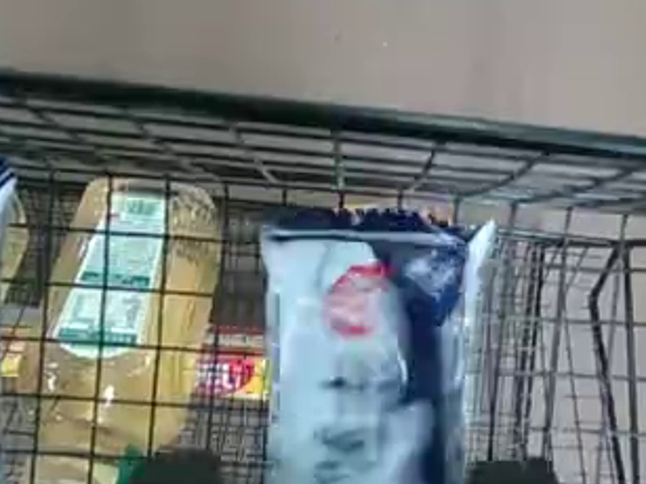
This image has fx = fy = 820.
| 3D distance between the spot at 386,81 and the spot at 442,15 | 5.7 cm |
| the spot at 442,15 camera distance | 52.7 cm |
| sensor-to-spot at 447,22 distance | 52.7 cm |
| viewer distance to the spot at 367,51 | 52.8 cm |
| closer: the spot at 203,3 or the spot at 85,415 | The spot at 85,415 |
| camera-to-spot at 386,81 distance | 52.8 cm |
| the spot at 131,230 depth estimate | 33.9 cm |
